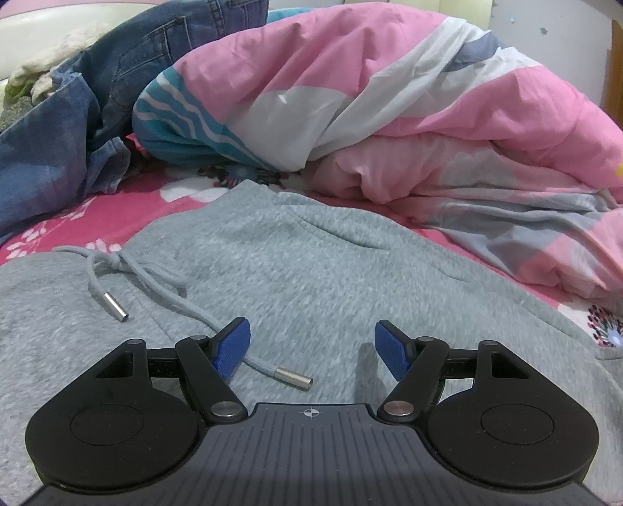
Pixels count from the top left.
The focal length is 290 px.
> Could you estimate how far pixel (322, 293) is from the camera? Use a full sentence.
In camera coordinates, pixel (322, 293) has a depth of 0.194 meters.
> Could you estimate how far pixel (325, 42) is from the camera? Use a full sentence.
In camera coordinates, pixel (325, 42) has a depth of 0.237 meters.
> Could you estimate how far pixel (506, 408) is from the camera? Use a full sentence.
In camera coordinates, pixel (506, 408) has a depth of 0.053 meters.
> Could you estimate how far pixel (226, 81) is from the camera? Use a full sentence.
In camera coordinates, pixel (226, 81) has a depth of 0.256 meters.
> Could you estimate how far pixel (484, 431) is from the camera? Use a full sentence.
In camera coordinates, pixel (484, 431) has a depth of 0.048 meters.
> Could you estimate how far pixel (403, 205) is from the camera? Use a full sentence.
In camera coordinates, pixel (403, 205) has a depth of 0.340 meters.
